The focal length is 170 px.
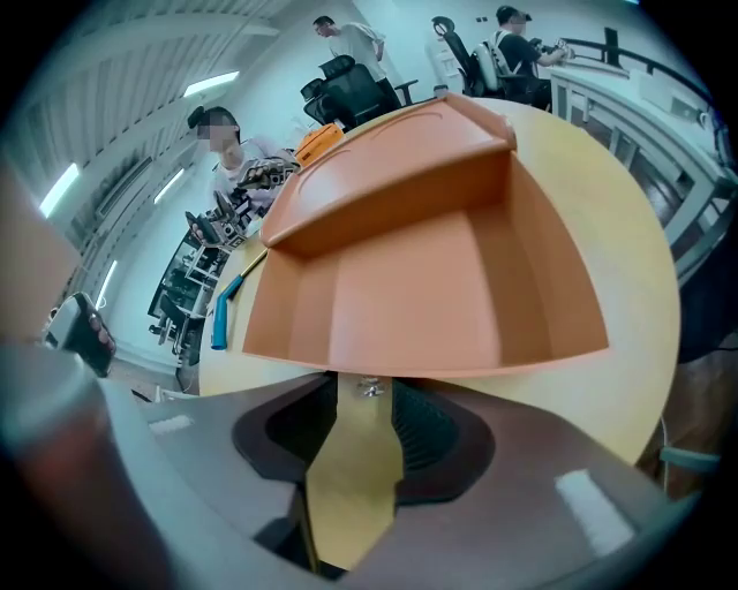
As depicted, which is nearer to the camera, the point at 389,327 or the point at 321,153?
the point at 389,327

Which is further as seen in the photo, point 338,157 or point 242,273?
point 242,273

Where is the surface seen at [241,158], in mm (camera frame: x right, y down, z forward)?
(-634, -663, 617)

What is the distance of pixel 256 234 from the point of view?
18.76 inches

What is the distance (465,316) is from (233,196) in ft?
3.511

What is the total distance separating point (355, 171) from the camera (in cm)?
15.4

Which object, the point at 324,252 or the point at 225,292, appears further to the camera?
the point at 225,292

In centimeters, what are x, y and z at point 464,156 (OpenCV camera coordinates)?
(6.2, -8.9, 8.8)

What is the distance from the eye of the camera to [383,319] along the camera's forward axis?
0.464ft

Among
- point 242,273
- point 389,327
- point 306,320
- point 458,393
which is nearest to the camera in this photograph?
point 458,393

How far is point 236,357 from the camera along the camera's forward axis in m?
0.254

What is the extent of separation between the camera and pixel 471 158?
0.288 feet

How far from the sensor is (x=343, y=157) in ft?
0.594

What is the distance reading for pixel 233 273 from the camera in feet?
1.460

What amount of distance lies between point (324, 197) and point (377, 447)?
22.4cm

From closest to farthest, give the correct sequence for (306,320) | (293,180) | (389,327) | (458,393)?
(458,393), (389,327), (306,320), (293,180)

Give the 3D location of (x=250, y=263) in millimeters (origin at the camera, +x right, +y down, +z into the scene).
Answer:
(-299, -72, 386)

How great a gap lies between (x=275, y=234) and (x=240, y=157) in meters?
0.910

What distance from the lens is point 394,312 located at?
139 millimetres

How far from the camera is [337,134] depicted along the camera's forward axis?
409 mm

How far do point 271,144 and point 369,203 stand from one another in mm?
1015

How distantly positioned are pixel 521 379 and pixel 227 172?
1160mm

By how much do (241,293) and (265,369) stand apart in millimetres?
226
